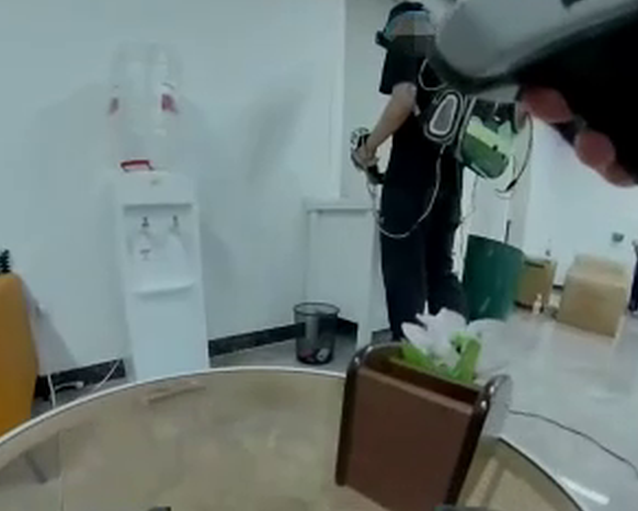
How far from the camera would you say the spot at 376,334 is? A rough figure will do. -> The spot at 376,334 lies at roughly 1.8m from the camera.
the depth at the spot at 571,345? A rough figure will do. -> The spot at 571,345 has a depth from the camera of 2.2m.
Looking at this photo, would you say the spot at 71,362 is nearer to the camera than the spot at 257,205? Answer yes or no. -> Yes.
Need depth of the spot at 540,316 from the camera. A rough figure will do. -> From the lens, the spot at 540,316 is about 3.1m away.
